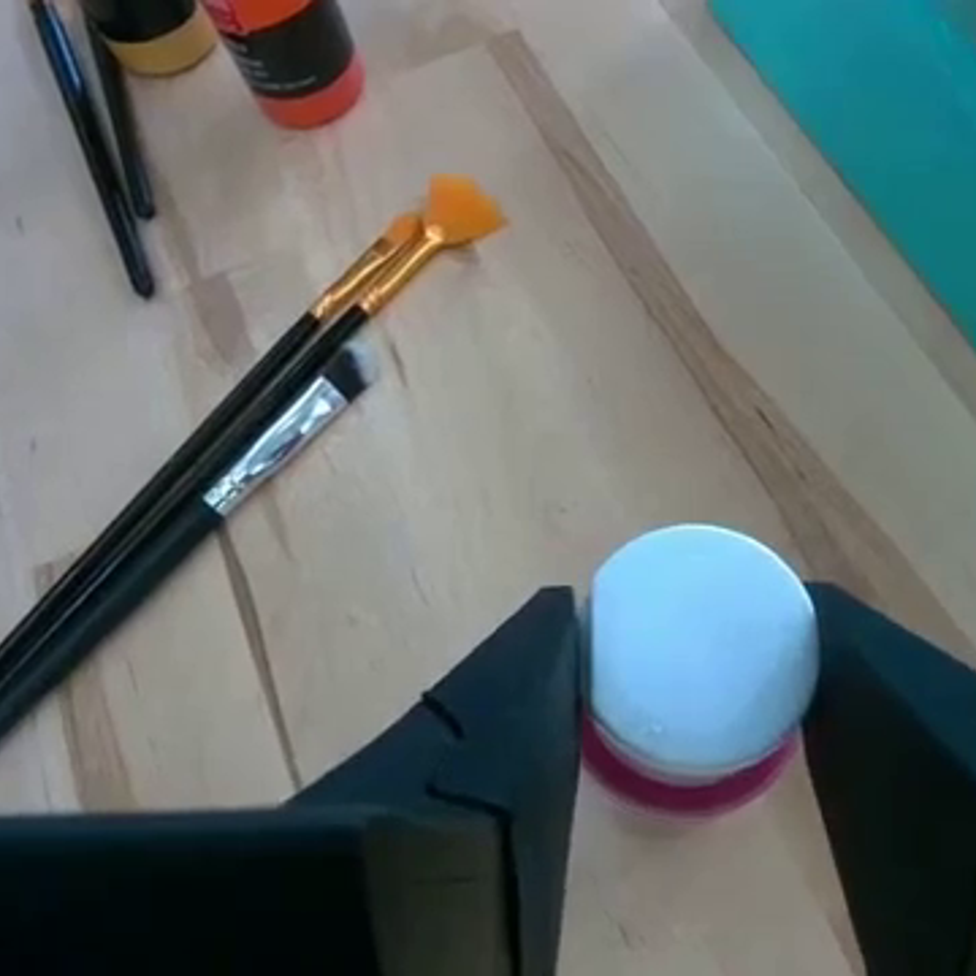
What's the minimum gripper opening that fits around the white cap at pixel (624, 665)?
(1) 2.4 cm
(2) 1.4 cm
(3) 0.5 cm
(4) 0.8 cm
1
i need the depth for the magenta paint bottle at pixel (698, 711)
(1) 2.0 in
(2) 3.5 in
2
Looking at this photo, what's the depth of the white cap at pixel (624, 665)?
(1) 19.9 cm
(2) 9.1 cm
2
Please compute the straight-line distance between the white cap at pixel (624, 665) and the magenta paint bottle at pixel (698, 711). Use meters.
0.009 m
